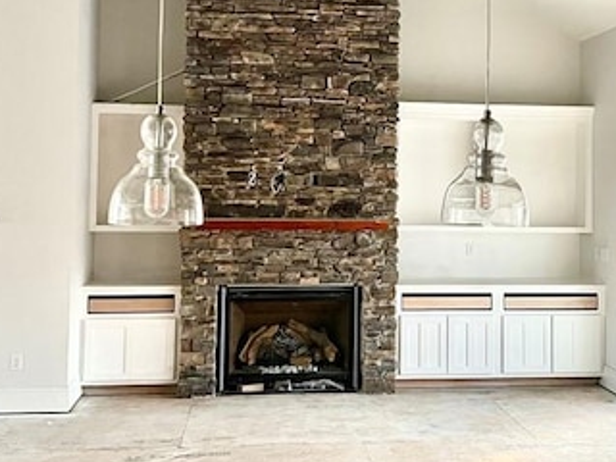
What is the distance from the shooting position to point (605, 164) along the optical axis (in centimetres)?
699

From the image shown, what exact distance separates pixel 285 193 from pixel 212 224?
640mm

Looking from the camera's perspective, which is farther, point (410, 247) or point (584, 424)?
point (410, 247)

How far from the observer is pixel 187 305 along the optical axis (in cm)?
691

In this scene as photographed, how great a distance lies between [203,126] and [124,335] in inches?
70.4

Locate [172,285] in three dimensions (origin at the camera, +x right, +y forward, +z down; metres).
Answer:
(-1.10, 7.05, 0.43)

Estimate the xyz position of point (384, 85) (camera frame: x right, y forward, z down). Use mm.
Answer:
(637, 6911, -1220)

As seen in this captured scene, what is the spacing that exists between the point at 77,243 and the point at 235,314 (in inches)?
56.4

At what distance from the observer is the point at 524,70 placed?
7.43 meters

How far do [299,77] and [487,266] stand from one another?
242 cm

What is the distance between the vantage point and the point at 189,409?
21.5 ft

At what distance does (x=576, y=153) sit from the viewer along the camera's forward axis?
7.41 meters

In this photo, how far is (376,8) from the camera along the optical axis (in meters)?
6.87

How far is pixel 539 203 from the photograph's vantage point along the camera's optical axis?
294 inches

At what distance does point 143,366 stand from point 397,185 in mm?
2549

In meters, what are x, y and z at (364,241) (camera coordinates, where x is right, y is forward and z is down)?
(0.48, 6.97, 0.08)

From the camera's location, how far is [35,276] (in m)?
6.42

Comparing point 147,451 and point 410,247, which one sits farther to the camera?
point 410,247

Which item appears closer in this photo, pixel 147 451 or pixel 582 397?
pixel 147 451

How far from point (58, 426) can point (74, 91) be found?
7.86 ft

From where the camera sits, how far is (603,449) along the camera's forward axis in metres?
5.35
